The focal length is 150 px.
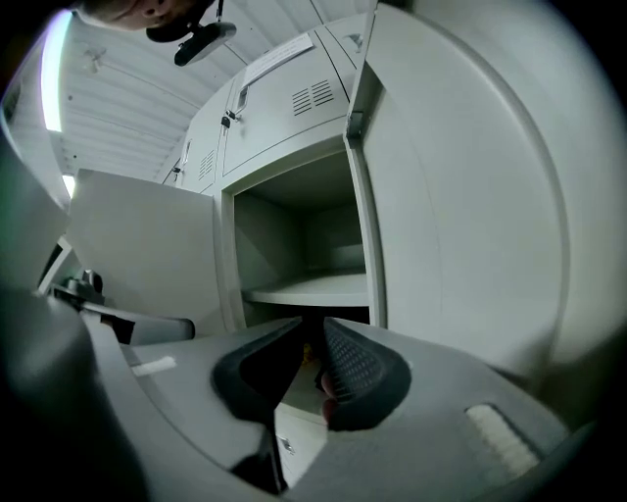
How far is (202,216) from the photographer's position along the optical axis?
240mm

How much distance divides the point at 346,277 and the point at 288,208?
0.310 meters

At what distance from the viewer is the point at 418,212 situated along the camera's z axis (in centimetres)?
7.6

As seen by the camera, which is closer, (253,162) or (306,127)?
(306,127)

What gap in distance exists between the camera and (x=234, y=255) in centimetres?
26.1

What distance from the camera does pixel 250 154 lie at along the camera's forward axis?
0.219 m

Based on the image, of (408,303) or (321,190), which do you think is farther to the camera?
(321,190)

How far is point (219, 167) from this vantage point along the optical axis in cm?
25.7

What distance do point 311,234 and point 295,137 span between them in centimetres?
44.1

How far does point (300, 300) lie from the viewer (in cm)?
24.6

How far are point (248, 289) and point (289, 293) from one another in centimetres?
12.2

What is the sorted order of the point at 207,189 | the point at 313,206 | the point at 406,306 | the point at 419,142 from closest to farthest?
the point at 419,142 → the point at 406,306 → the point at 207,189 → the point at 313,206

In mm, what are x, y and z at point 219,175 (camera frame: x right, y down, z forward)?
(-194, -149, 256)

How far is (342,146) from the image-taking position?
17.2cm

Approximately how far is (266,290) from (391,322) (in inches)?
9.65

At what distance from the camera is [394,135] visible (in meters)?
0.080

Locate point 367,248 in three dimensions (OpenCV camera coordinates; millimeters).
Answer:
(54, 1, 144)

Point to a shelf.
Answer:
(314, 289)
